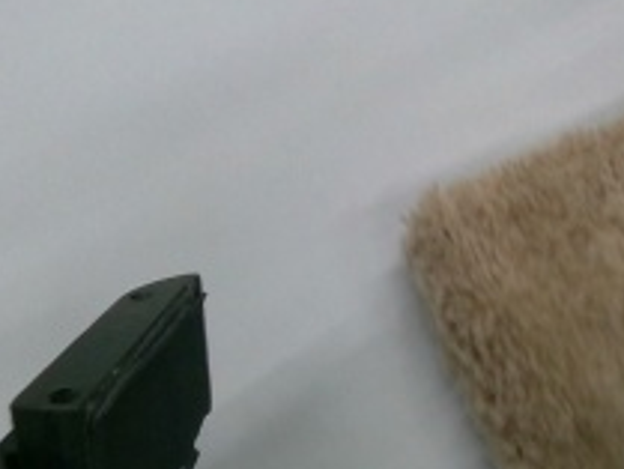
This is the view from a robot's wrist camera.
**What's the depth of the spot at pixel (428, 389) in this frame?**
13.2 cm

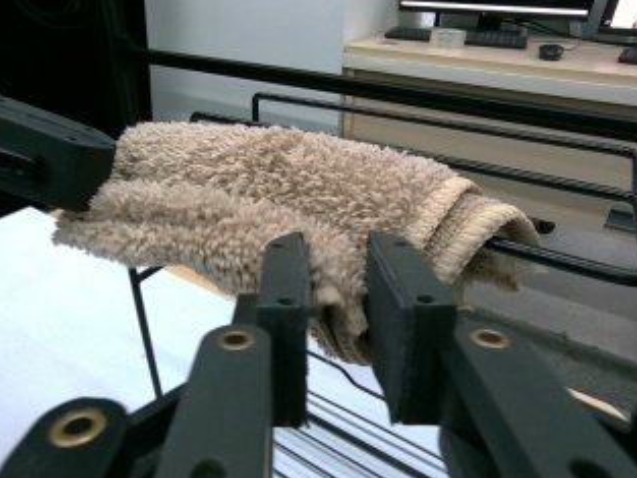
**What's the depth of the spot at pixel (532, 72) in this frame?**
113.3 cm

